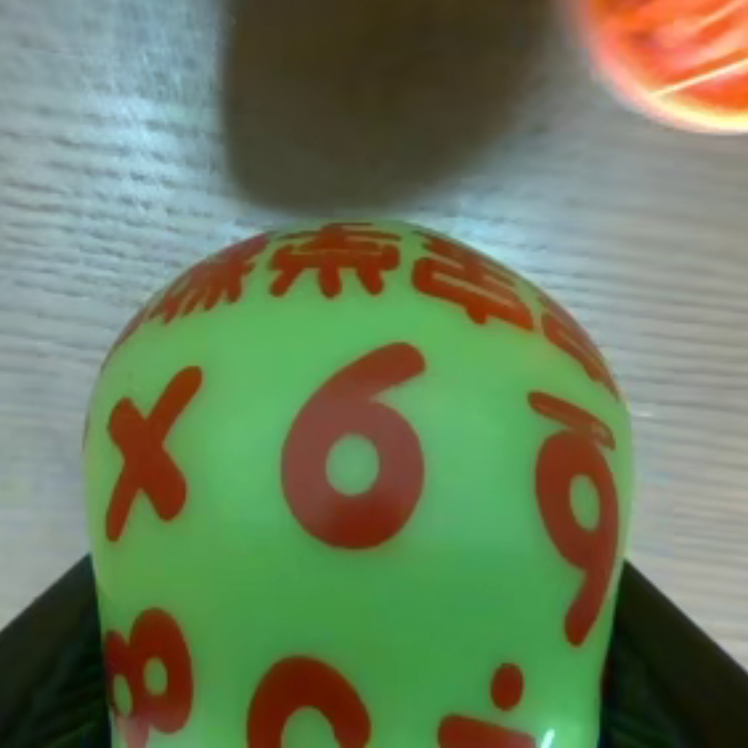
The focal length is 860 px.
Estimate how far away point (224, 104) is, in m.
0.126
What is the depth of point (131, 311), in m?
0.148
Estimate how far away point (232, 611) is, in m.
0.066
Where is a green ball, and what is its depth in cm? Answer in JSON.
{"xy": [362, 470], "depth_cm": 6.6}
